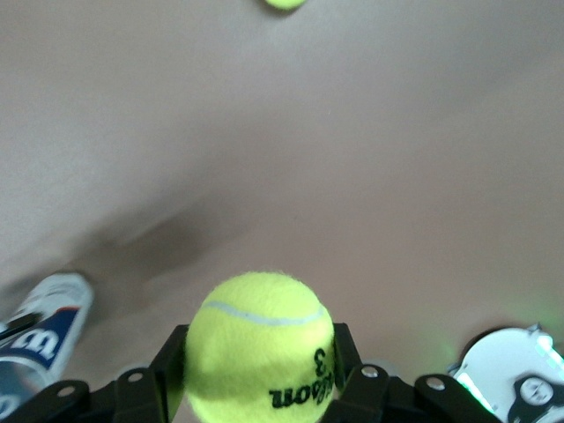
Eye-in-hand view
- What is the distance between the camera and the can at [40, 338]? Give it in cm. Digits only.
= 38
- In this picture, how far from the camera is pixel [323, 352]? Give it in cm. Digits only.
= 13
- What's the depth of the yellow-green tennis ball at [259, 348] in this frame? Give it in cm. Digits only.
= 13
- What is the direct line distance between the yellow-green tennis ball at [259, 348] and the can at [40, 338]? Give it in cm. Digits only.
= 37
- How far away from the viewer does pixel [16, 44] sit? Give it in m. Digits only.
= 0.39
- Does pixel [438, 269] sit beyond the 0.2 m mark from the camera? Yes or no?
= yes
